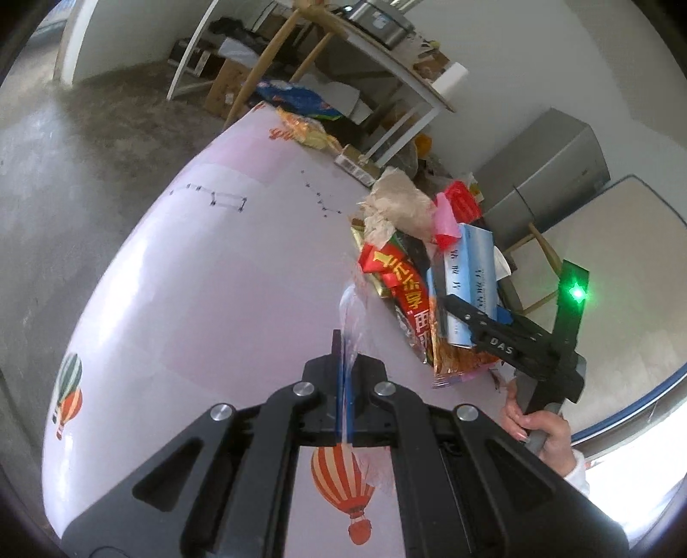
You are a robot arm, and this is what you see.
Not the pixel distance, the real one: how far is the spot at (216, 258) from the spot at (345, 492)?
Roughly 0.195 meters in a straight line.
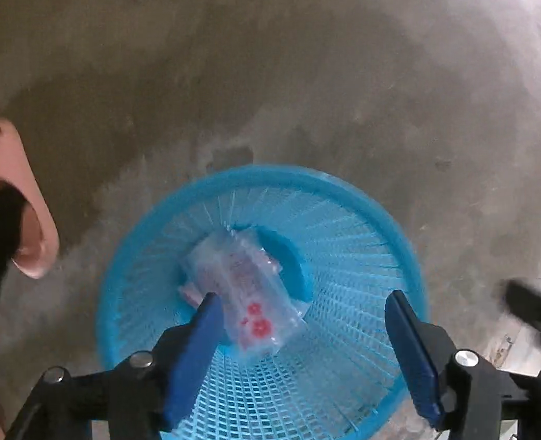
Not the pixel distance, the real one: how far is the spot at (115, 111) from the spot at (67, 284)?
Roughly 0.261 meters in a straight line.
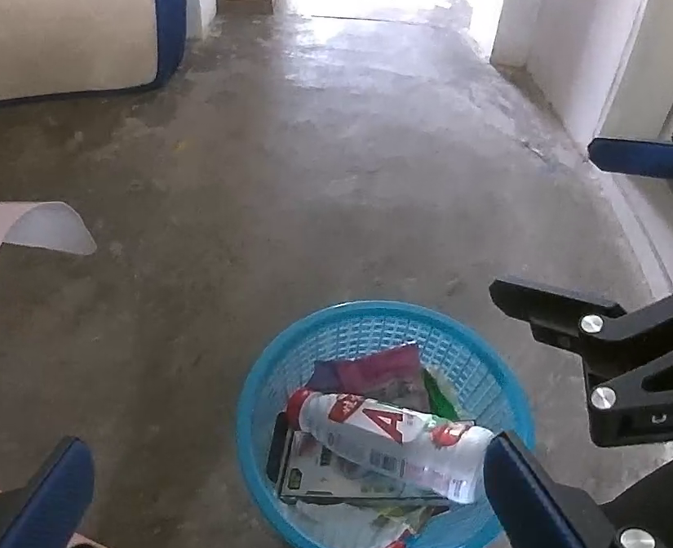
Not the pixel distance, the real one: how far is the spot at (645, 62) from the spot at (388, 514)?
Roughly 1.045 meters in a straight line.
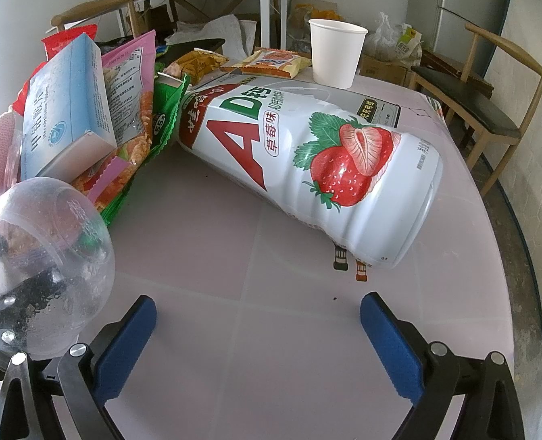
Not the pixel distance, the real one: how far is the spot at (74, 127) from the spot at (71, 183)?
Roughly 0.046 meters in a straight line.
